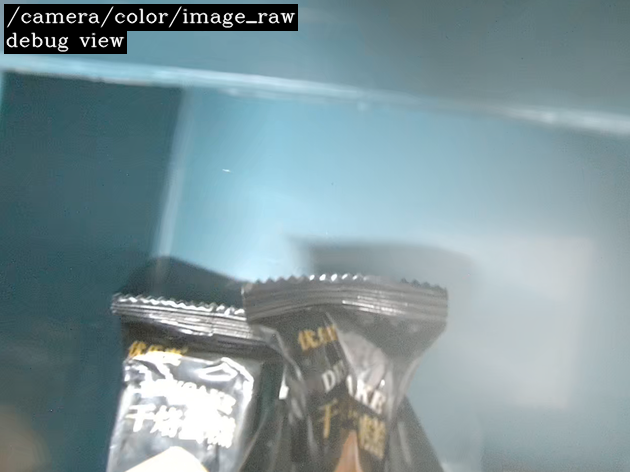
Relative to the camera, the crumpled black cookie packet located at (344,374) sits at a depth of 0.078m.
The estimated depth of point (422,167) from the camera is 0.113m.
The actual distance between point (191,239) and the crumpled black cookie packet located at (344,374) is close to 0.073m.
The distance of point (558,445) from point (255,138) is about 0.134m.
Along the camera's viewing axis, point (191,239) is 0.123m out.
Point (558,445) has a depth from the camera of 0.101m.
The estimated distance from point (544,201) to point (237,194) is 0.104m.
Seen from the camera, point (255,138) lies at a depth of 0.121m.
